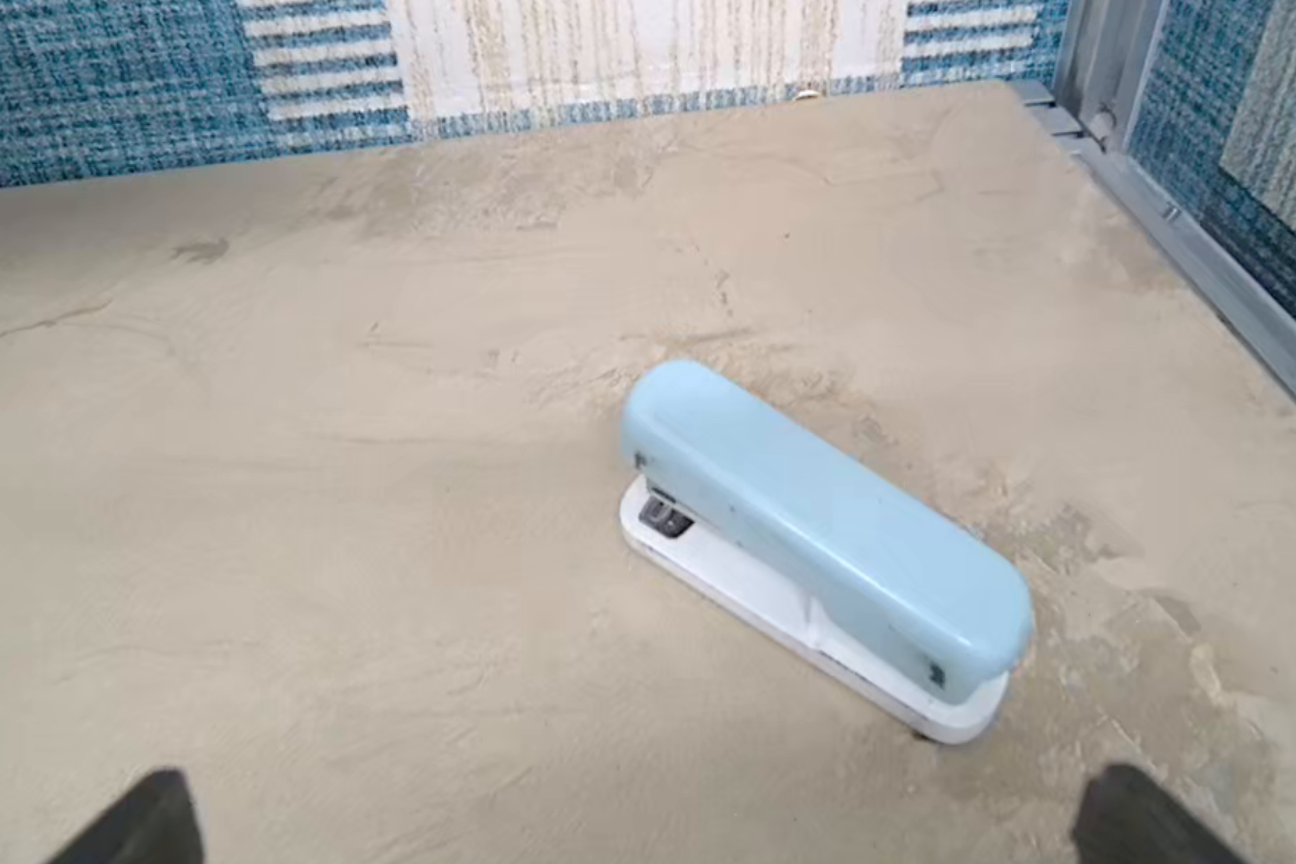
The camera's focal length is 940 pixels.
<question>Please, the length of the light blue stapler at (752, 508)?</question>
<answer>That's around 100 mm.</answer>
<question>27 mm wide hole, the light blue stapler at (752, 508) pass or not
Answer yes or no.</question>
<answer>no</answer>
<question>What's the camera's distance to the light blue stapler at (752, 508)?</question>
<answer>The camera is 219 mm from the light blue stapler at (752, 508).</answer>
